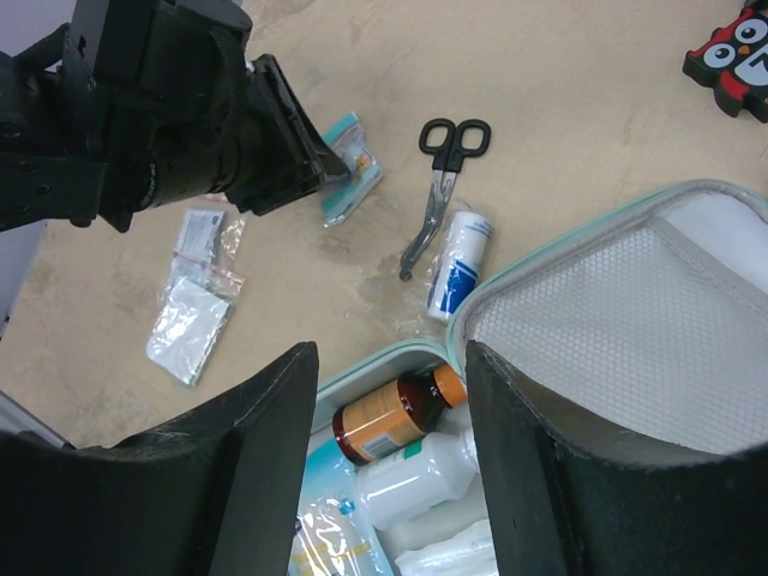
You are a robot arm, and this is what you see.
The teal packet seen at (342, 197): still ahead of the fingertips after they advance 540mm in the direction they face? no
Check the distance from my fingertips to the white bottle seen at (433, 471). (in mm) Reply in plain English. The fingertips are 182mm from the white bottle seen at (433, 471).
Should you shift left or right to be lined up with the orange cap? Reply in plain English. Looks like right.
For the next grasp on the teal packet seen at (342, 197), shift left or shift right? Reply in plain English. Going by the photo, left.
